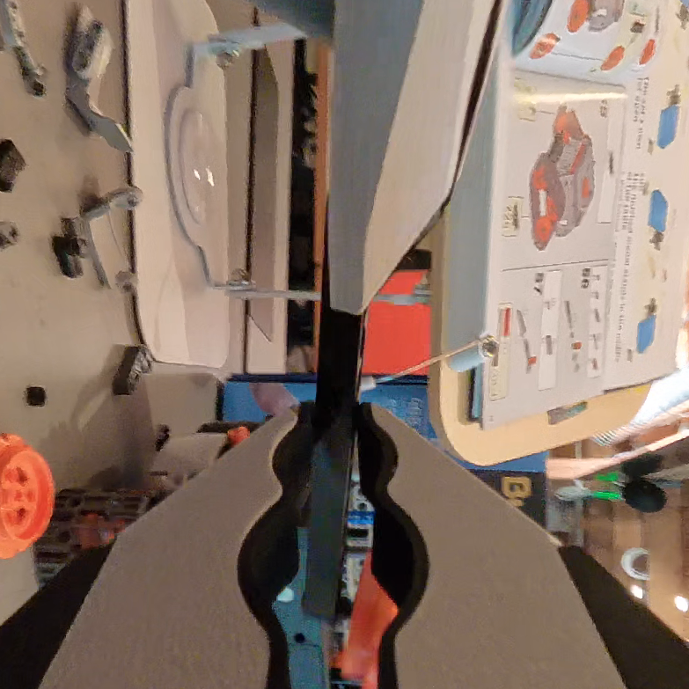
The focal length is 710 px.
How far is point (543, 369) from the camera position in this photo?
1.441 ft

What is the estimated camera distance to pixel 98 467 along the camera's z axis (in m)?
0.310

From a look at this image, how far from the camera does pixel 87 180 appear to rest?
318 millimetres

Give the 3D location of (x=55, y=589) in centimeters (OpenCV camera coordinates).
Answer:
(-3.5, 3.0, 8.2)

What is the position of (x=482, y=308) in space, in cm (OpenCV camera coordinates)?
(7.2, -1.4, 37.9)

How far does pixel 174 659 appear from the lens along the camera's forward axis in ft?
0.237

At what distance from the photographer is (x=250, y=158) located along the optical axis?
62.5cm

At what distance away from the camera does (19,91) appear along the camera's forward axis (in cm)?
26.8

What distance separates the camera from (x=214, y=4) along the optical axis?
20.89 inches

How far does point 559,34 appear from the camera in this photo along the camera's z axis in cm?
37.3

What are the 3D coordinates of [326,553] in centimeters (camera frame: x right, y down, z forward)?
(-0.4, 4.6, 14.7)

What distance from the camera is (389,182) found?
0.106 m
